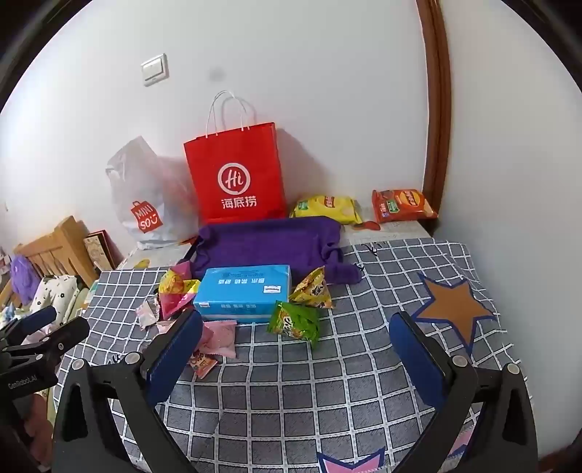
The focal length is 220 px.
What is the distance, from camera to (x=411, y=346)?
0.081 metres

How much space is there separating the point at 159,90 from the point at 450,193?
913 millimetres

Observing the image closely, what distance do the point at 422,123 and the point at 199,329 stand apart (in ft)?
2.389

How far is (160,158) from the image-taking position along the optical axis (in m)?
0.562

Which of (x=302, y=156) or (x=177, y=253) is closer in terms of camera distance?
(x=177, y=253)

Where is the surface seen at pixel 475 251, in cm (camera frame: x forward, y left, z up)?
(44.6, -47.1, -1.2)

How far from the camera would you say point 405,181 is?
63.6 cm

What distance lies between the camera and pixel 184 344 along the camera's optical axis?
8.3cm

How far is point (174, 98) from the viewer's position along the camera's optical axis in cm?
45.9

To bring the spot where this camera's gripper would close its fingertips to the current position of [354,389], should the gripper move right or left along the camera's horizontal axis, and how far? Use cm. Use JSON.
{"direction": "right", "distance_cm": 7.5}

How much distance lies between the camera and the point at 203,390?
24.4cm

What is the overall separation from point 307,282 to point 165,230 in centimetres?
45.0

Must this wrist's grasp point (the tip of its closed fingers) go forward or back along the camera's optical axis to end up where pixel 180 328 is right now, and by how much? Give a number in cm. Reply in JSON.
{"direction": "back", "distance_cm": 4.5}

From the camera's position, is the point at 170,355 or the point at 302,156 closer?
the point at 170,355

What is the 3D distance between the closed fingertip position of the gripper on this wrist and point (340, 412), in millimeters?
199

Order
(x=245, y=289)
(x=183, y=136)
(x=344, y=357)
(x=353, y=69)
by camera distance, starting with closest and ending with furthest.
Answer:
(x=344, y=357)
(x=245, y=289)
(x=353, y=69)
(x=183, y=136)

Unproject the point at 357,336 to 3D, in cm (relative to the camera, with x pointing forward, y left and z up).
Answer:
(31.4, -9.3, -13.6)

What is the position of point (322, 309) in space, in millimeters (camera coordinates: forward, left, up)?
(366, -44, -105)

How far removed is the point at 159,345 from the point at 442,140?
74.0 centimetres

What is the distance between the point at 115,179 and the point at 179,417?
21.70 inches

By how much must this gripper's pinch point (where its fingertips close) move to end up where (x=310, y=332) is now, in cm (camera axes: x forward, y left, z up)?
(17.1, -2.0, -8.4)

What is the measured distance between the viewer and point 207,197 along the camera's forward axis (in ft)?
1.807

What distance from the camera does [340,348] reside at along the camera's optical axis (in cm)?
30.2

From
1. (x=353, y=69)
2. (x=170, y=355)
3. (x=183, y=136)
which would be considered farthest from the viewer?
(x=183, y=136)

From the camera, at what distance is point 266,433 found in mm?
202

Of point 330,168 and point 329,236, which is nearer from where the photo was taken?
point 329,236

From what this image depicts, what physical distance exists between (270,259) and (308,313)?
7.98 inches
